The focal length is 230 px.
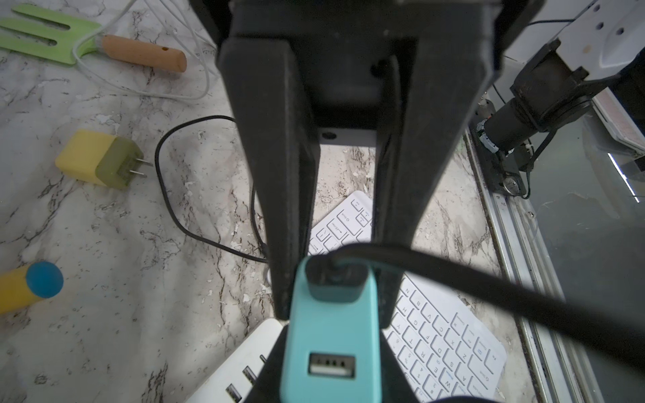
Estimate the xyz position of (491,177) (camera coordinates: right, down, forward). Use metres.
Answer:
(0.260, -0.041, 0.354)

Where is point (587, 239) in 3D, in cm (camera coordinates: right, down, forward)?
(43.6, 5.3, 37.6)

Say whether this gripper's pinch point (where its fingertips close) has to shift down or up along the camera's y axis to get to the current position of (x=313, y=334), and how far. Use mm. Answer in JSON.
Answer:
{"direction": "up", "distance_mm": 19}

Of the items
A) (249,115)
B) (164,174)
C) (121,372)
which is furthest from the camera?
(164,174)

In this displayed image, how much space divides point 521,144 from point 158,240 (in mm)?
512

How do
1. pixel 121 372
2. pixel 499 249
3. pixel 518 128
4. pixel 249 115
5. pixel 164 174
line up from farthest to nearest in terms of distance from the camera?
1. pixel 518 128
2. pixel 499 249
3. pixel 164 174
4. pixel 121 372
5. pixel 249 115

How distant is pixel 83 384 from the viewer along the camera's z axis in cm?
16.2

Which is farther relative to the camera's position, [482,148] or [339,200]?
[482,148]

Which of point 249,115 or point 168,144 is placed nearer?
point 249,115

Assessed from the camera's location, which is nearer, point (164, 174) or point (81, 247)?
point (81, 247)

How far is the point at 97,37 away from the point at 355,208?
0.359 metres

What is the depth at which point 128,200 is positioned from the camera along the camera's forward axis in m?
0.216

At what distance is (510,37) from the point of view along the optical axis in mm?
63

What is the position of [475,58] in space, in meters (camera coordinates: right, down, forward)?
(0.034, -0.032, 0.052)

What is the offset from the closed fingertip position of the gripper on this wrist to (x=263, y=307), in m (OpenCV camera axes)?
(-0.058, 0.039, 0.117)

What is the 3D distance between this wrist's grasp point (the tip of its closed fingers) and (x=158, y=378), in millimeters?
169

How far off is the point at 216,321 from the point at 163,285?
0.180 feet

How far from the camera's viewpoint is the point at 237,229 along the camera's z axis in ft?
0.762

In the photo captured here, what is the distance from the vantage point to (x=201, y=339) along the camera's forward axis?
0.190 metres

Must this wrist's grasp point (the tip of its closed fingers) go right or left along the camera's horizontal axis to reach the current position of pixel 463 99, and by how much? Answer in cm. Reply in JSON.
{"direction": "right", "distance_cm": 3.3}

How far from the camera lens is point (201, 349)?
18.8 centimetres

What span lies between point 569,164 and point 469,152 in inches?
10.02

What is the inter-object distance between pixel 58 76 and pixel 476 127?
0.574 metres

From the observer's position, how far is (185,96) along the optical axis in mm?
277

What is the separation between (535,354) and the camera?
0.266 metres

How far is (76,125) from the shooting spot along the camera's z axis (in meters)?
0.230

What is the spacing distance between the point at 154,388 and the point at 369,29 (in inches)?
9.83
